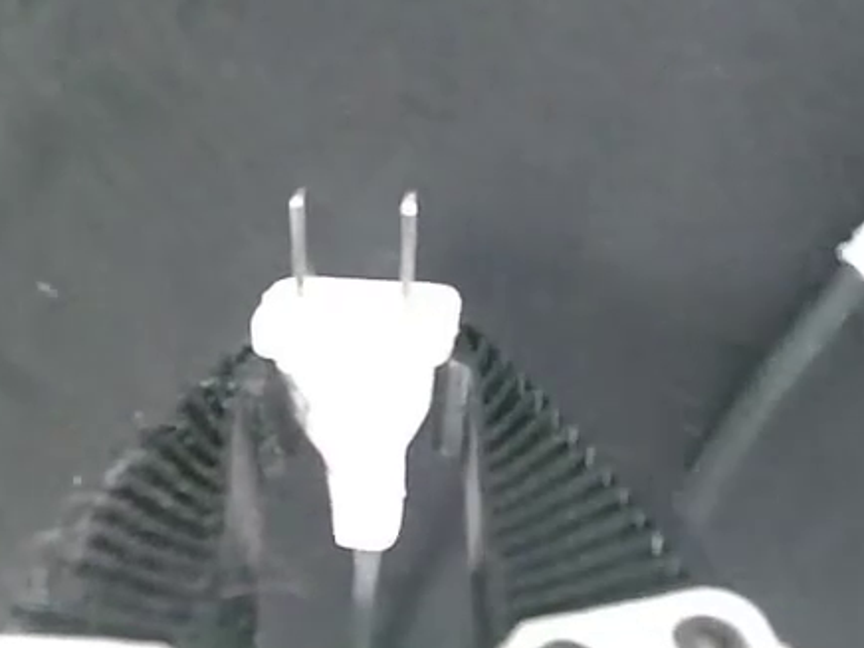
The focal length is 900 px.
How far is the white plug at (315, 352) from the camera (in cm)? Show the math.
Actual size ≈ 2.5 cm
Edges: (252, 334), (432, 387)
Size in the image = √((432 − 252)² + (387 − 334)²) = 188 px
Depth = focal length × actual size / size in the image = 900 × 2.5 / 188 = 12.0 cm
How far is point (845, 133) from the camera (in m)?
0.16
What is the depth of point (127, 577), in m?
0.09
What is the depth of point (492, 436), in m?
0.10
